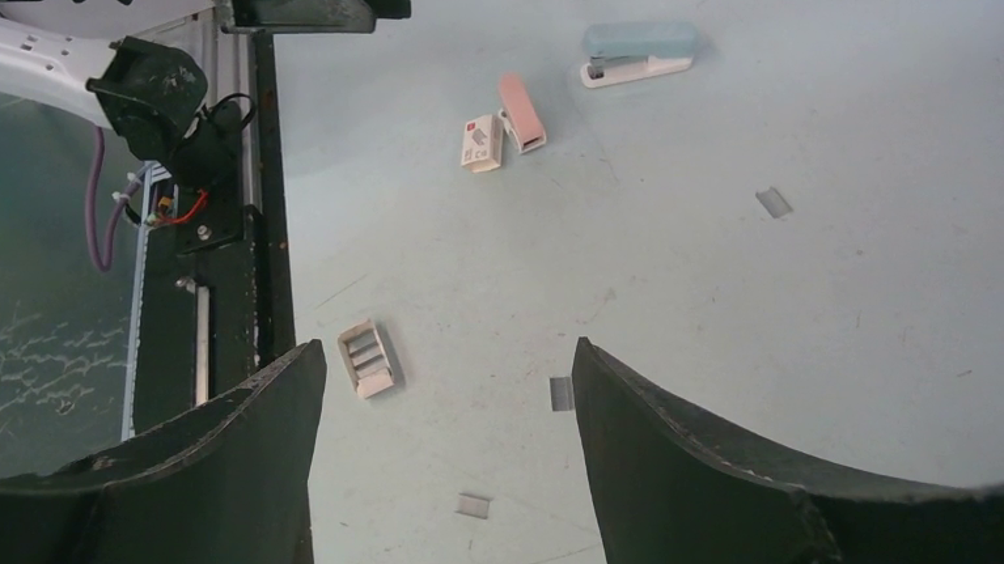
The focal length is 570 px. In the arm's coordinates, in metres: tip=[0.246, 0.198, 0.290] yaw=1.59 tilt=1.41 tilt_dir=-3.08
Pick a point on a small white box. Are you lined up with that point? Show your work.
Small white box: at (482, 155)
Spot straight below the gripper: (529, 511)
Offset right in the picture ≈ -0.022 m
Offset up in the picture ≈ 0.306 m
Picture right, in the arm's axes = (cos(yaw), sin(yaw)) = (cos(1.59), sin(1.59)) = (-0.019, 1.000)
Picture up, in the arm's axes = (-sin(yaw), cos(yaw)) = (-1.000, -0.019)
Move = offset right × picture right + offset up × picture up = -0.022 × (-0.019, 1.000) + 0.306 × (-1.000, -0.019) = (-0.306, -0.028) m
Target = tip + move = (0.246, 0.198) + (-0.306, -0.028) = (-0.060, 0.170) m
Distance to move = √((-0.306)² + (-0.028)²) = 0.307 m
Lined up (within 0.02 m)? 0.307 ≥ 0.02, so no
